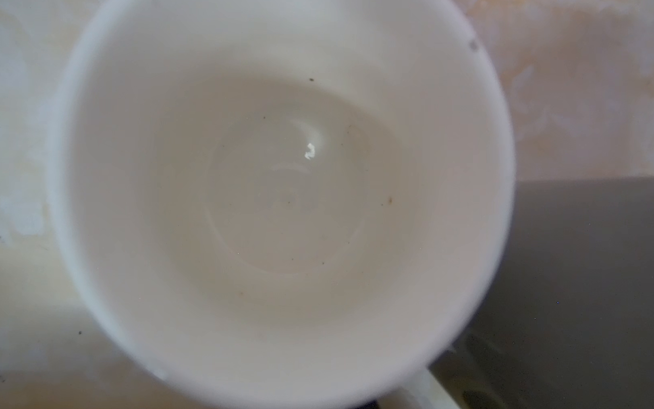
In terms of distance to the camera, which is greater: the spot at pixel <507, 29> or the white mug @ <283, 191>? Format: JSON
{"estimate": "spot at pixel <507, 29>"}
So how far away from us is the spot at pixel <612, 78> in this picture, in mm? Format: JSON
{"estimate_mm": 169}
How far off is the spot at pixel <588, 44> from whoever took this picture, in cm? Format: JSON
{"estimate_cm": 16.5}
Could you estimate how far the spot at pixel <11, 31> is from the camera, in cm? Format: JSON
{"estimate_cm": 10.7}
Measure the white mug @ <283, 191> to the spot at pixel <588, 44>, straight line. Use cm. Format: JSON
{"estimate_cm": 19.5}
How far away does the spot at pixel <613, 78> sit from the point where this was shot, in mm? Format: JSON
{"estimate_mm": 169}
